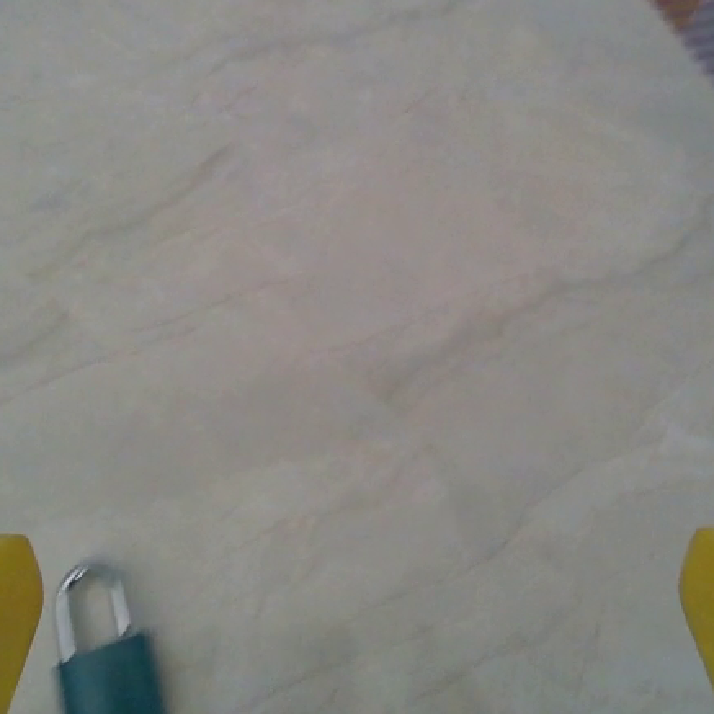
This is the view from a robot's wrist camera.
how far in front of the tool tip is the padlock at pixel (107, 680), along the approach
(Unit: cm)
Close to 4.2 cm.
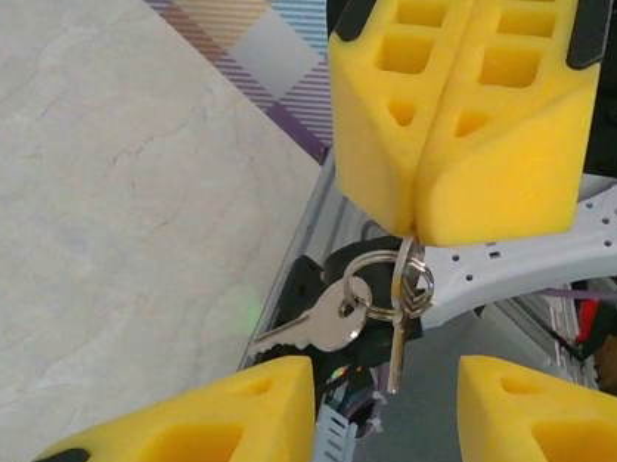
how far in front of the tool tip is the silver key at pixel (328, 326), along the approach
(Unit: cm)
Close to 27.9 cm.
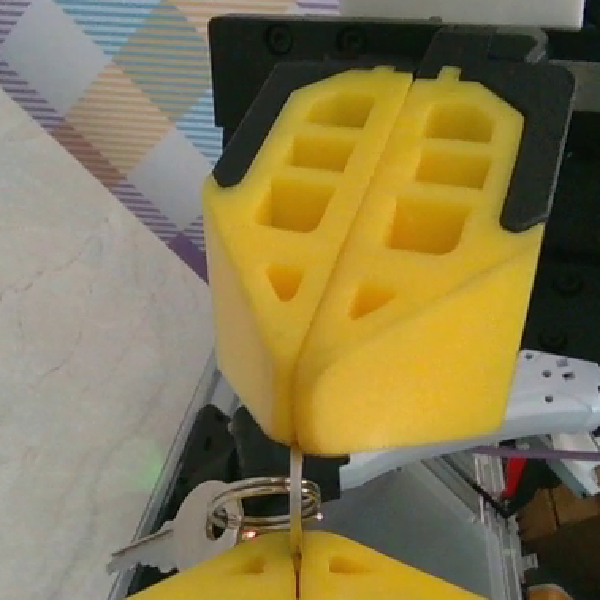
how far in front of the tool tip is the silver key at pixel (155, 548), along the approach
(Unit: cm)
Close to 25.7 cm.
